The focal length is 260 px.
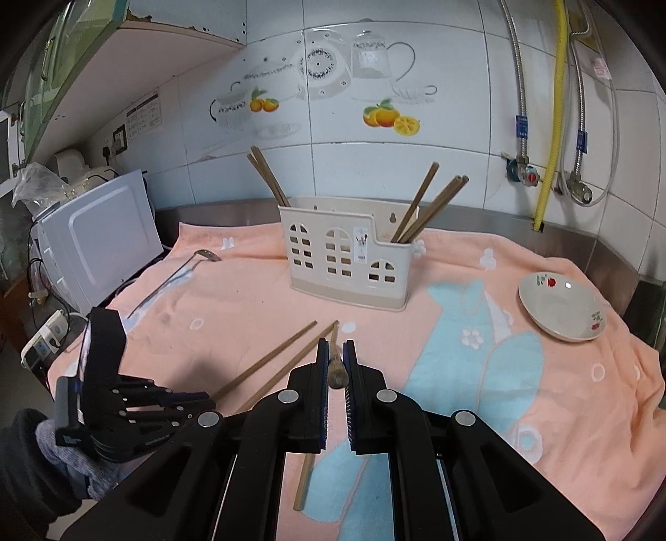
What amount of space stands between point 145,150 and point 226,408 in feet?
2.34

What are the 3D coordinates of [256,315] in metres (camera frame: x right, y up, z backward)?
(-0.114, -0.050, -0.375)

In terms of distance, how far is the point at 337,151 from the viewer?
17.02 inches

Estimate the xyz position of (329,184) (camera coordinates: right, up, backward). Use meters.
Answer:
(-0.005, 0.192, -0.473)

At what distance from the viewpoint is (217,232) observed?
22.06 inches

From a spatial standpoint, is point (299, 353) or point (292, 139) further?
point (292, 139)

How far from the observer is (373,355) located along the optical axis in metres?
0.30

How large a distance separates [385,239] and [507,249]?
253 mm

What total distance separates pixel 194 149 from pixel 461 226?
0.61 meters

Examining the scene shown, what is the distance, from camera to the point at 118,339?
0.424 feet

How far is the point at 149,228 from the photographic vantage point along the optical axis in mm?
526

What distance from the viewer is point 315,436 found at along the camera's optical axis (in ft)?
0.21

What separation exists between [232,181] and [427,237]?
43.1 centimetres

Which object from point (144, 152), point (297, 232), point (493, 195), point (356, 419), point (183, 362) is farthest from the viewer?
point (144, 152)

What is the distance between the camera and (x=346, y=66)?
13.08 inches

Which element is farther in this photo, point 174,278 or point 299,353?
point 174,278

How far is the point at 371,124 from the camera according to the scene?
388mm
